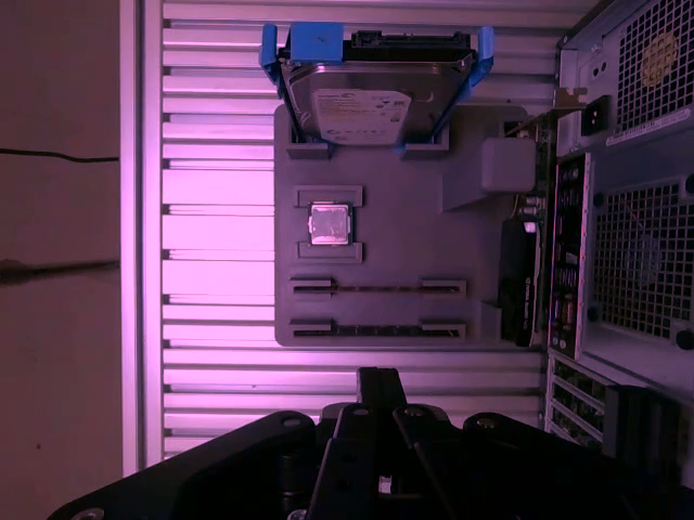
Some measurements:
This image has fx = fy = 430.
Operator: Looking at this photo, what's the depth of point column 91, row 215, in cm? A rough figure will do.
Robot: 117
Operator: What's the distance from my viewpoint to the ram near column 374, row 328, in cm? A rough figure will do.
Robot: 37
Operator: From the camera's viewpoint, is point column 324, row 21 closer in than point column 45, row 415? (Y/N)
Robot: Y
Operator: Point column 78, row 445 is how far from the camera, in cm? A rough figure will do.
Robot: 121
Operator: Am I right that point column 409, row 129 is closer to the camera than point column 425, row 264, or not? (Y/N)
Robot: Y
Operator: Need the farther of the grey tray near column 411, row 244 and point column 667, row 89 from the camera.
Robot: grey tray near column 411, row 244
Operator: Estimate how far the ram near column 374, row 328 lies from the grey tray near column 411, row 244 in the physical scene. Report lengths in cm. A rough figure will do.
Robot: 8
